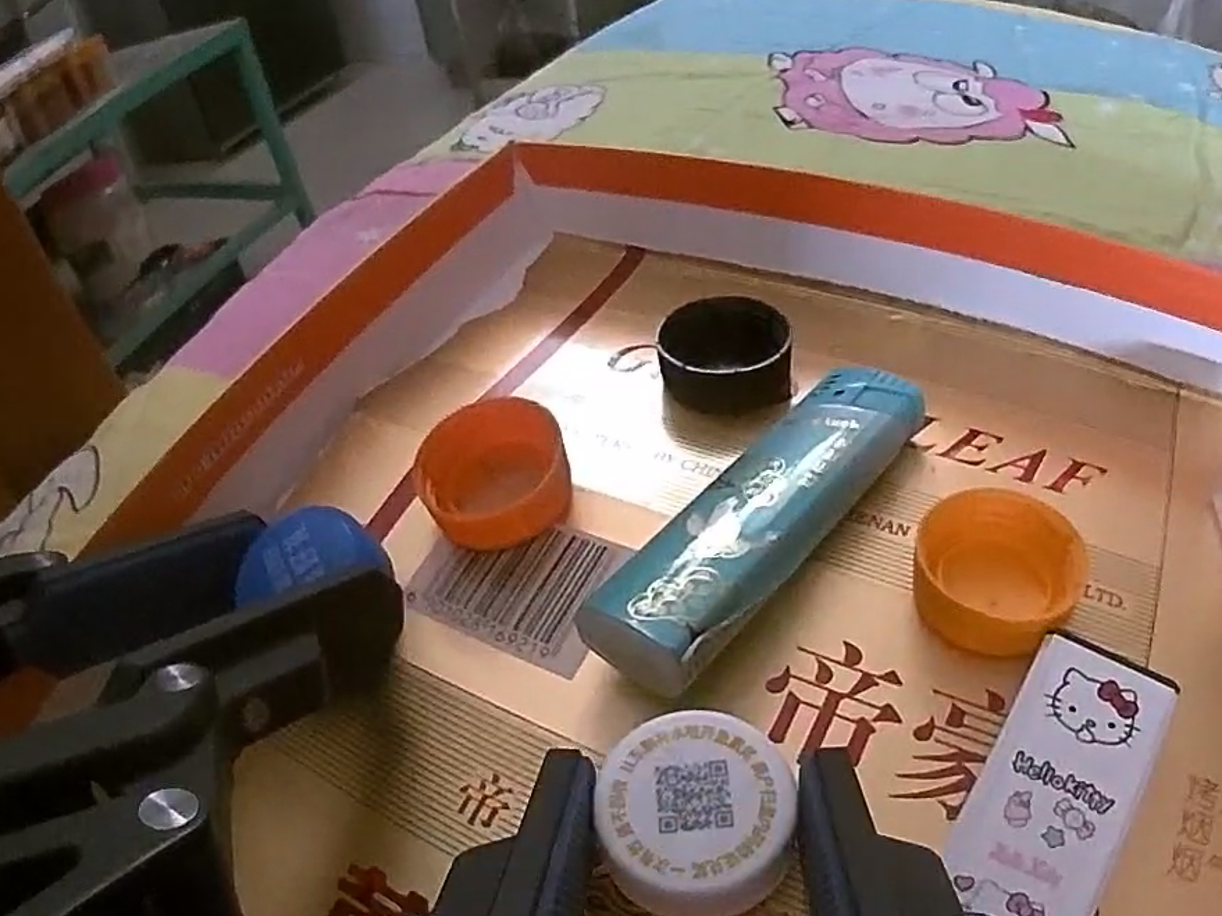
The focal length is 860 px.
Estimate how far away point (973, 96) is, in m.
0.297
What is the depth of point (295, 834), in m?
0.133
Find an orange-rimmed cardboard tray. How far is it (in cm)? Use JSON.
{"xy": [993, 243], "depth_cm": 18.1}
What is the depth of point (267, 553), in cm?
14.4
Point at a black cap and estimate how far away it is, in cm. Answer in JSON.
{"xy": [727, 356], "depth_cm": 19.1}
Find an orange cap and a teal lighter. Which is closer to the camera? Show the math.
Orange cap: pixel (494, 474), depth ≈ 16.7 cm
Teal lighter: pixel (755, 527), depth ≈ 14.4 cm
Comparison: 14.4 < 16.7
Closer: teal lighter
